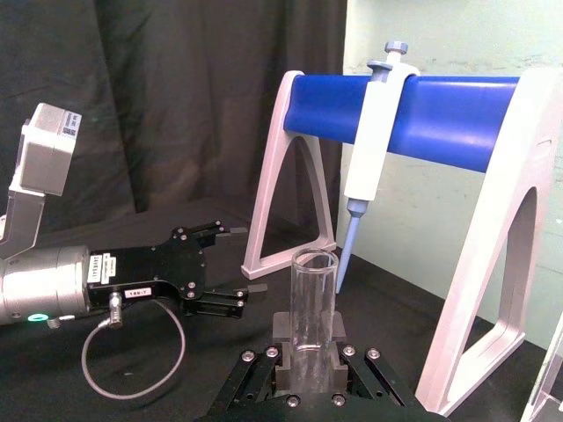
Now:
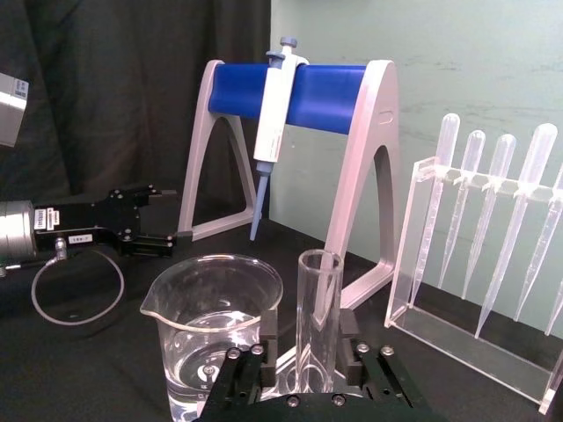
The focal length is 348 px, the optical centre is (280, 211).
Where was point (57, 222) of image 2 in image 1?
[113, 273]
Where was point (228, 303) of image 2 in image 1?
hidden
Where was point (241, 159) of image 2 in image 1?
[317, 182]
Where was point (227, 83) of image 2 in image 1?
[308, 97]
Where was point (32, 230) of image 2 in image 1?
[85, 284]
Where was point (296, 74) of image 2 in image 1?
[403, 88]
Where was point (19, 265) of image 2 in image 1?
[73, 316]
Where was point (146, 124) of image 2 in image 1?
[212, 138]
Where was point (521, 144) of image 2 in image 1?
out of view
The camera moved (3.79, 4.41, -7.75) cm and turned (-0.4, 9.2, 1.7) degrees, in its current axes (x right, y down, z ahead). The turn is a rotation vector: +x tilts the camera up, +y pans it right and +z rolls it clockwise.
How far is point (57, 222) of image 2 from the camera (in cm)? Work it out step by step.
Match in image 1: (113, 273)
Lens distortion: small
Corrected for the turn = (113, 273) rotated by (0.4, -9.2, -1.7) degrees = (40, 283)
Parallax in y = 283 - 222 = 61 px
Pixels from centre = 283 - 211 = 72 px
Depth = (focal length · move down - pixels from centre · move ahead) / parallax = (348 · 4.41 - 72 · (-7.75)) / 61 = (1534.68 - (-558)) / 61 = 2092.68 / 61 = 34.3 cm
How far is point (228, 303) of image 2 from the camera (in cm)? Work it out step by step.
Match in image 1: hidden, so can't triangulate
Estimated depth ≈ 30.7 cm
